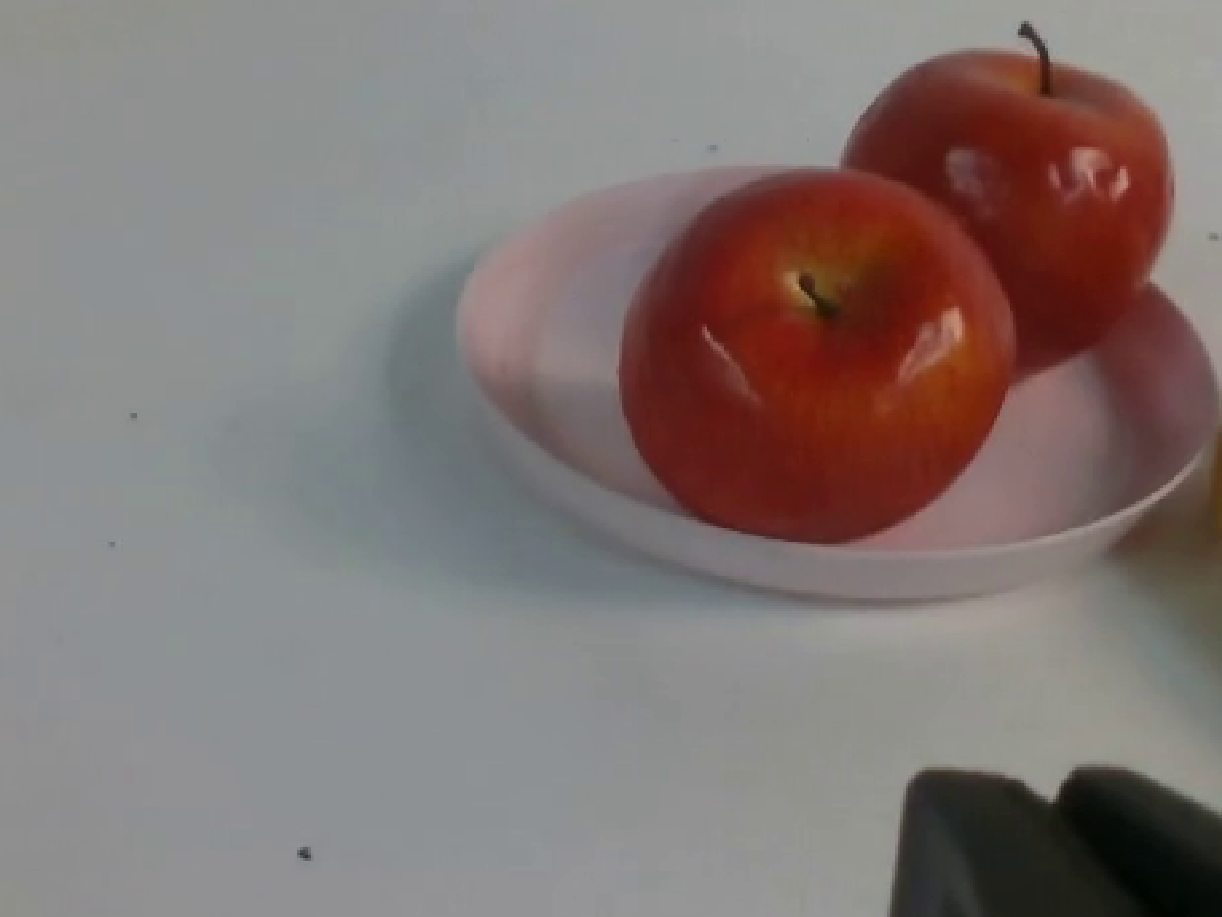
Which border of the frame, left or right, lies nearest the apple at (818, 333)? right
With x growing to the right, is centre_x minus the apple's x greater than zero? no
